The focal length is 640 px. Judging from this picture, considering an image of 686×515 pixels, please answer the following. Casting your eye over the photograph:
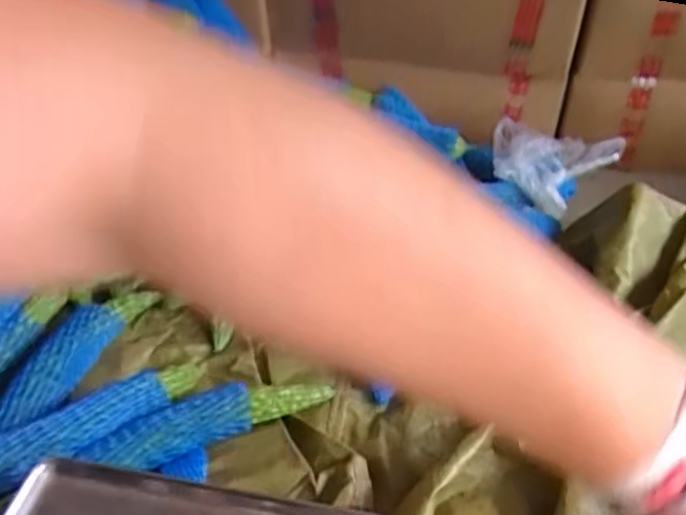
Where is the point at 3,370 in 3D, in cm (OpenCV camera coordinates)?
(-41.3, 13.7, 78.2)

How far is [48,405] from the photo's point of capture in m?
0.728

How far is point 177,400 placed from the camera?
743mm

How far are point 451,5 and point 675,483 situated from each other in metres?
1.024

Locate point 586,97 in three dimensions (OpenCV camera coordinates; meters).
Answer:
(0.392, -0.258, 1.036)

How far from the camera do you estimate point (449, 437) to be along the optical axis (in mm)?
730

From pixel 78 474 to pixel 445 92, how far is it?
0.752 metres

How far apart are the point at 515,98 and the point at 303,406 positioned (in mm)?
622

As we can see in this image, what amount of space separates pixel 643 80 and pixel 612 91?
0.046 m

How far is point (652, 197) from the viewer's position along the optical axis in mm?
853

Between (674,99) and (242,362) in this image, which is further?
(674,99)

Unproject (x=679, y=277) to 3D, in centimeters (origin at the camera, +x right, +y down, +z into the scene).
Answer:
(40.4, 2.4, 77.2)

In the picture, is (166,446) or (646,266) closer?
(166,446)

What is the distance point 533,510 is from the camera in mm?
634

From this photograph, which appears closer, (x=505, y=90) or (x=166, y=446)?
(x=166, y=446)

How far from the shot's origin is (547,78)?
102.0 centimetres

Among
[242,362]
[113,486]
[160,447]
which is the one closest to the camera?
[113,486]

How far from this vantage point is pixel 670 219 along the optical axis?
85.3 centimetres

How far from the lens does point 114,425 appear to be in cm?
69.5

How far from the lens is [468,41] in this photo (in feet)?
4.061

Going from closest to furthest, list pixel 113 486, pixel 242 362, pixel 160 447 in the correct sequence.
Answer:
pixel 113 486 < pixel 160 447 < pixel 242 362

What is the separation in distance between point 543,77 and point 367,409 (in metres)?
0.604

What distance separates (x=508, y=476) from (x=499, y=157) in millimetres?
520
